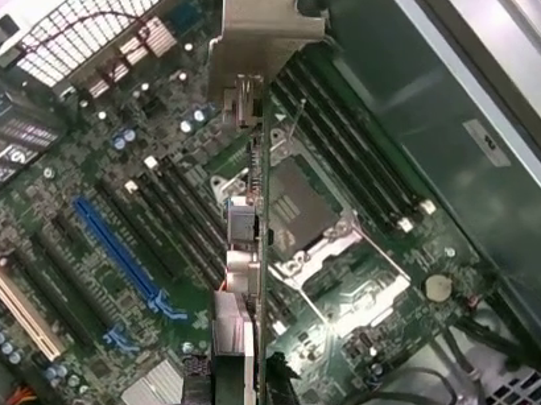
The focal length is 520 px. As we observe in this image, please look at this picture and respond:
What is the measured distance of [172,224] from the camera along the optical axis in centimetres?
37.6

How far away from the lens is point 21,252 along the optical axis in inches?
14.40

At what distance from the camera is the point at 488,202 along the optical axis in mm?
324

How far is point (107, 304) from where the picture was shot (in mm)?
371

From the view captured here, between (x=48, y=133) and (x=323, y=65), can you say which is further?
(x=323, y=65)

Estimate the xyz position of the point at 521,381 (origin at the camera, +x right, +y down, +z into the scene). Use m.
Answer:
(0.183, 0.132, 0.397)

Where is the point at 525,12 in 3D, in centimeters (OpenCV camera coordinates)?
(19.6, -14.7, 42.6)

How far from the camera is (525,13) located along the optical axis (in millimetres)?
426

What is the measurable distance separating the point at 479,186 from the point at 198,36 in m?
0.216

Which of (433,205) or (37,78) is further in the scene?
(433,205)

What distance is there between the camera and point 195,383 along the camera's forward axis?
132 millimetres

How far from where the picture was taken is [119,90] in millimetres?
371

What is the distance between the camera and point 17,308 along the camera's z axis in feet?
1.161

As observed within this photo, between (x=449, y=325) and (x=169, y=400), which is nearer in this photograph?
(x=169, y=400)

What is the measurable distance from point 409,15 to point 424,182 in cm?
17.4

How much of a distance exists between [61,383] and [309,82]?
287 mm

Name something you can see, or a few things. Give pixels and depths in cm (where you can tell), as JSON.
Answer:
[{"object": "green board", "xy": [411, 240], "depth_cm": 39.3}, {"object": "graphics card", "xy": [239, 275]}]

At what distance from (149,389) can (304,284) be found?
0.137m
